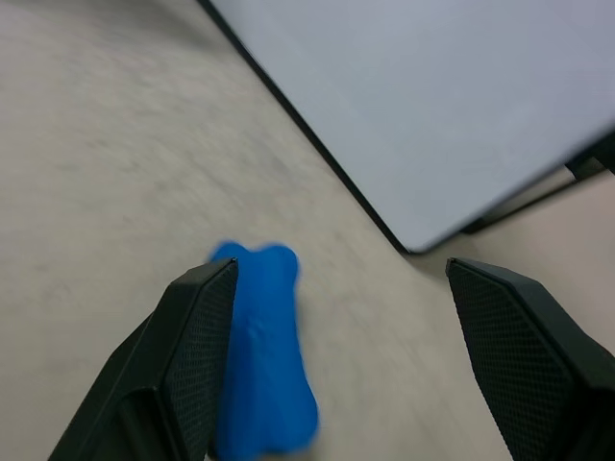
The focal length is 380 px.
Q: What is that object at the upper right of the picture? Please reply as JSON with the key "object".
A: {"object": "flat pale grey panel with a dark edge"}
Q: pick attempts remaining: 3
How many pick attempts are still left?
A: There are 3 pick attempts left.
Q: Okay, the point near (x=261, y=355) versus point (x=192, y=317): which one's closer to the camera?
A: point (x=192, y=317)
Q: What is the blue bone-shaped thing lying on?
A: The blue bone-shaped thing is lying on a beige, mottled surface.
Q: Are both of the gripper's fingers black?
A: Yes, both are black.
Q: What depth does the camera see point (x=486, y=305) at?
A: about 83 millimeters
